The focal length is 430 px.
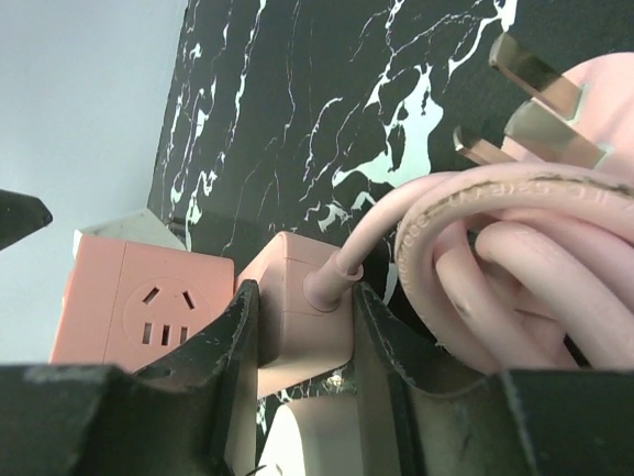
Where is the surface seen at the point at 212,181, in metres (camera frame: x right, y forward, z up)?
(-0.066, 0.273, 0.036)

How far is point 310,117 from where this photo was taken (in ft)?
0.60

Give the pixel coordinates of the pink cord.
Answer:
(532, 218)

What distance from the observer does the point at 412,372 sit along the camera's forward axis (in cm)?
7.3

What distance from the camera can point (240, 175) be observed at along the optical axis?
24.1cm

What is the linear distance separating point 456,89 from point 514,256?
6.2 centimetres

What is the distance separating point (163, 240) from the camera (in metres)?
0.31

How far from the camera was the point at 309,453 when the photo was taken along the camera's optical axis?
13.6 centimetres

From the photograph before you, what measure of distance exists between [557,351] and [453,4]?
3.82 inches

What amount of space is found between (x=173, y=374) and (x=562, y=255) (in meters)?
0.07

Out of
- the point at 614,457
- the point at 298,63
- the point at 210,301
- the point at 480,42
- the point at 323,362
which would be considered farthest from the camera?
the point at 298,63

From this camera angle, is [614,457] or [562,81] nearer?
[614,457]

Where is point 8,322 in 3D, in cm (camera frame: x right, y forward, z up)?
(-39.2, 54.0, -10.7)

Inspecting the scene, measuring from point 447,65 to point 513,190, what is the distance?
0.206ft

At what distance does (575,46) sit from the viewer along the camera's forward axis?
9.6cm

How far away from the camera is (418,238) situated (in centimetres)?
9.3

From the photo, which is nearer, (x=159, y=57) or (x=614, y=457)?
(x=614, y=457)

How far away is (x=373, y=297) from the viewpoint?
0.13m
